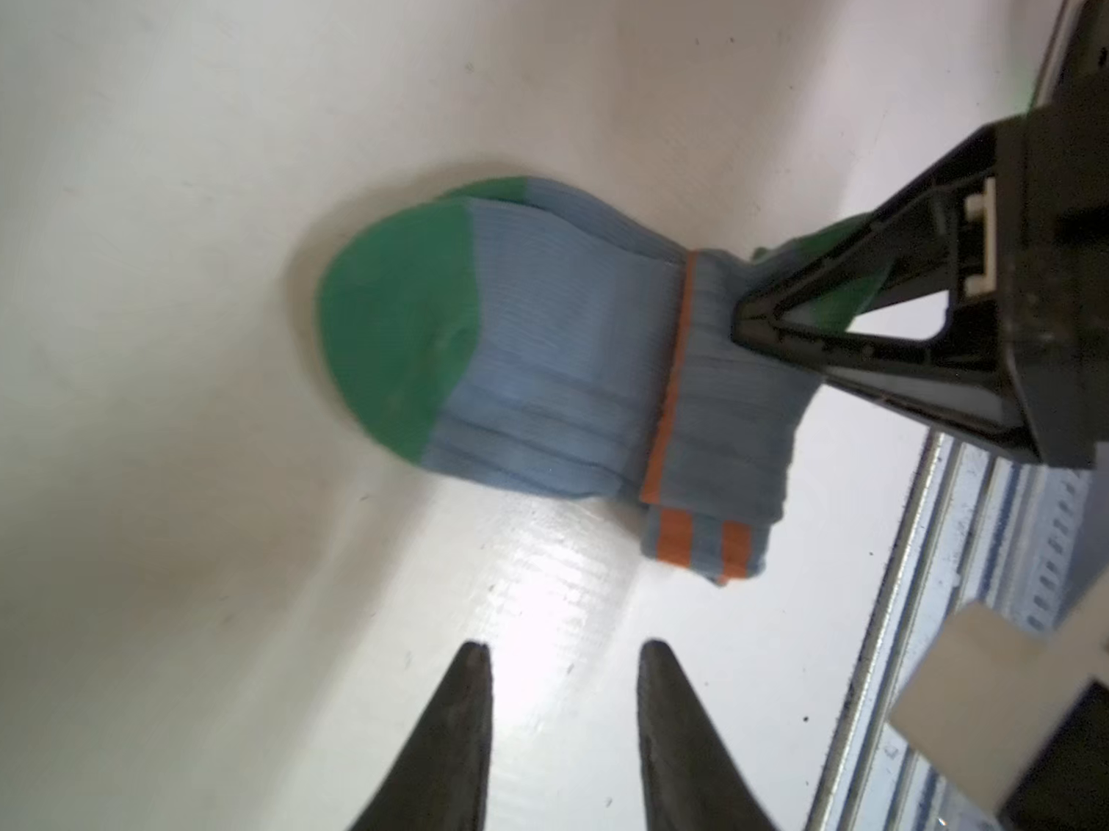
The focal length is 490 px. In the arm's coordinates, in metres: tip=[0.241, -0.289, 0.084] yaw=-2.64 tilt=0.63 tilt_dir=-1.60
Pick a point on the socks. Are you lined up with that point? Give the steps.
Socks: pixel (551, 347)
Going straight down, the gripper lands at: (487, 573)
Offset right in the image ~ 0.017 m
Offset up in the image ~ 0.068 m
Image right, in the arm's axes = (cos(yaw), sin(yaw)) = (cos(-2.64), sin(-2.64)) = (-0.877, -0.481)
Image up, in the arm's axes = (-sin(yaw), cos(yaw)) = (0.481, -0.877)
Move = offset right * image right + offset up * image up = 0.017 * (-0.877, -0.481) + 0.068 * (0.481, -0.877) = (0.018, -0.068) m
New position = tip + move = (0.241, -0.289) + (0.018, -0.068) = (0.259, -0.357) m
Distance to move = sqrt(0.018**2 + (-0.068)**2) = 0.070 m
Lined up (within 0.02 m)? 0.070 >= 0.02, so no
